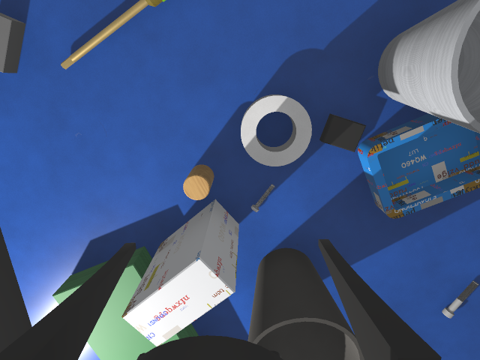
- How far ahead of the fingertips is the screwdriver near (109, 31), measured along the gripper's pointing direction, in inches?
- That'd be 4 inches.
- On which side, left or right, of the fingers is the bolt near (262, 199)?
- The bolt near (262, 199)? right.
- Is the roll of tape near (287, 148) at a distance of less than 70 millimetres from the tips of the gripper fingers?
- no
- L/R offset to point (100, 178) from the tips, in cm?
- Should be 12 centimetres to the left.
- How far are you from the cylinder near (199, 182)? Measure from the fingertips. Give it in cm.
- 7 centimetres, roughly.
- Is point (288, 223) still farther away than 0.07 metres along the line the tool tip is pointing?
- yes
